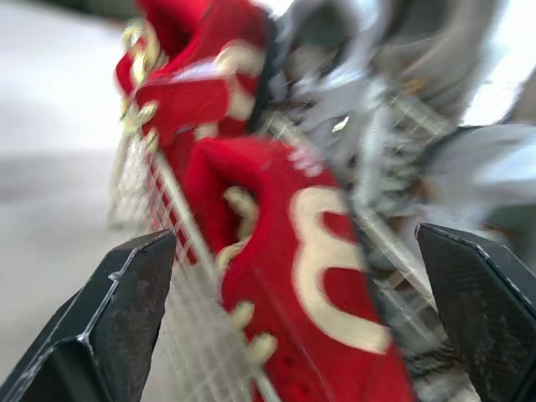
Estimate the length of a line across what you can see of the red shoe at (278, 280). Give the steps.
True size ≈ 5.2 cm
Edges: (222, 301), (358, 251)
Size in the image = √((358 − 222)² + (301 − 251)²) = 145 px
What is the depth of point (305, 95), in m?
0.171
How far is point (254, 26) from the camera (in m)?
0.156
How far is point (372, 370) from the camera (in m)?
0.099
